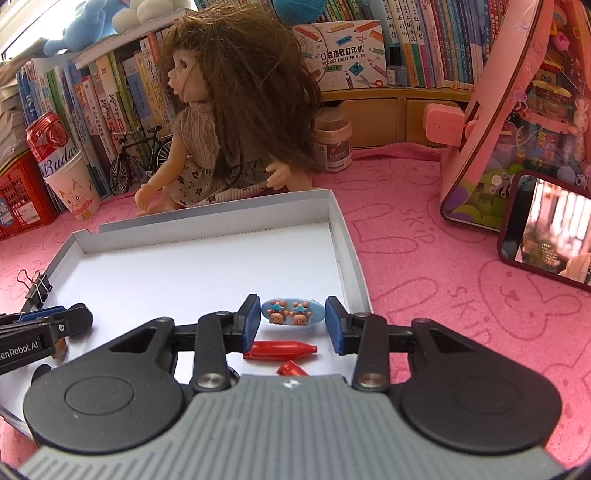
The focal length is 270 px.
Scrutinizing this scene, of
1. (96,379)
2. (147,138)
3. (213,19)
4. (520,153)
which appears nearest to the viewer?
(96,379)

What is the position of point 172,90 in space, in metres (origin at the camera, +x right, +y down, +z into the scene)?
(-0.146, -0.176, 0.280)

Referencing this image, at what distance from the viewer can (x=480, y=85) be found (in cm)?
20.0

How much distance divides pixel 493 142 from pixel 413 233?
0.357 feet

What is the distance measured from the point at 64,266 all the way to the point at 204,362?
0.287 m

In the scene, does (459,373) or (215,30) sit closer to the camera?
(459,373)

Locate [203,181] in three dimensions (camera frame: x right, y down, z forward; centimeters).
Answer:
(-10.7, -6.5, 31.8)

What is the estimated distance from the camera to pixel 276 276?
210mm

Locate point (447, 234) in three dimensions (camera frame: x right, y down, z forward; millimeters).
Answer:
(139, -1, 221)

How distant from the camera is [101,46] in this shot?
26.7cm

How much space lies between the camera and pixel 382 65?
11.95 inches

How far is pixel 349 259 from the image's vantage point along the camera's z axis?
7.12 inches

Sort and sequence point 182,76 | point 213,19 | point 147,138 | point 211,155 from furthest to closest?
point 147,138 > point 211,155 > point 182,76 > point 213,19

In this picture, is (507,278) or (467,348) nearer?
(467,348)

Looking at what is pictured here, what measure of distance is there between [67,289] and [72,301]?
2.5 centimetres

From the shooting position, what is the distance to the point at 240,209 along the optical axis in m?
0.243

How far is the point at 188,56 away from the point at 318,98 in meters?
0.139

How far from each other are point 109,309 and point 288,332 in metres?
0.163

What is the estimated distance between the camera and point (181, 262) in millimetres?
236

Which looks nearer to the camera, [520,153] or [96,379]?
[96,379]

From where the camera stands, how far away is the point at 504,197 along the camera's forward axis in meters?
0.188

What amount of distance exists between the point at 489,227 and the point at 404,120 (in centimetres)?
20.3

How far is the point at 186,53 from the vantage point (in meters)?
0.212
